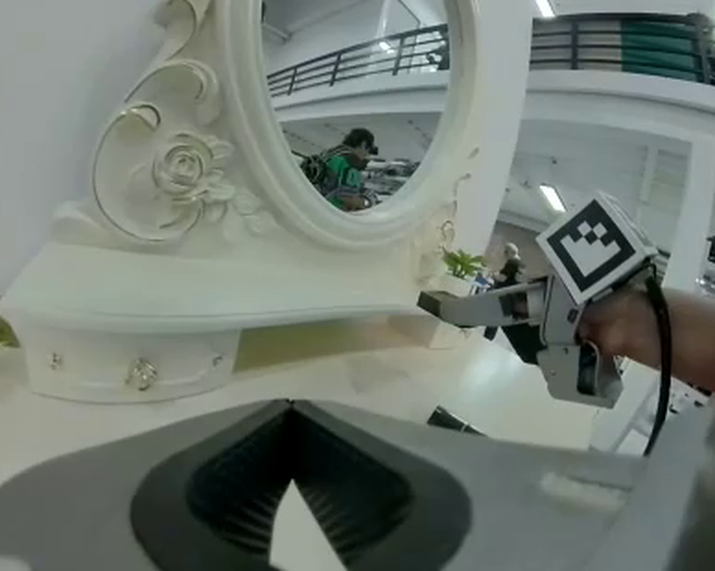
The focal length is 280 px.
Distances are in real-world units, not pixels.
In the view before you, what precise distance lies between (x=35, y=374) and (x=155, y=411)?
0.319 ft

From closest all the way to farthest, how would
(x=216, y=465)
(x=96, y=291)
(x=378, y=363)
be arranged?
(x=216, y=465)
(x=96, y=291)
(x=378, y=363)

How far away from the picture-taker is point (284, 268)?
1.189ft

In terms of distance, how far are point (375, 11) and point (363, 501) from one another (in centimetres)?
559.1

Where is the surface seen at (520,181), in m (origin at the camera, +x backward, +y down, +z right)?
(-3.927, -1.486, 2.500)

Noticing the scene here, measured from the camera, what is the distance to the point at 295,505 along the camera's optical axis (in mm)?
163

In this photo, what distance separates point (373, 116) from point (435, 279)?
12.722ft

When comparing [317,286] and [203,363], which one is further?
[317,286]

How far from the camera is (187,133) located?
0.688 feet

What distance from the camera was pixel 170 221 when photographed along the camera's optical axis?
0.23m

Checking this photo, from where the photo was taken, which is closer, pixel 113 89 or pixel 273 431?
pixel 273 431

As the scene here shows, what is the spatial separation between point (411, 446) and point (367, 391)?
0.27 meters

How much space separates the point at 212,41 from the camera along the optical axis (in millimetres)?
185

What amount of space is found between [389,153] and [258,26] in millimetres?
4341

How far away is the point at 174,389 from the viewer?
0.19 m

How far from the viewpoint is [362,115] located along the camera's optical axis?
3697 mm

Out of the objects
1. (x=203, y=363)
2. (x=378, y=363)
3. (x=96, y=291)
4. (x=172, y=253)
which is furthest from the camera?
(x=378, y=363)

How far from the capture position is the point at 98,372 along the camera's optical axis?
5.41 inches

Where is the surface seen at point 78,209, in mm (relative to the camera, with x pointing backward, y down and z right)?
(-165, -68, -248)

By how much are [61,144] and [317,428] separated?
0.31 meters

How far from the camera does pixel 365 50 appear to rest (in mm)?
3734

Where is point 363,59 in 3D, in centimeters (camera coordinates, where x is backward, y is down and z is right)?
(-377.6, -362.2, 29.2)
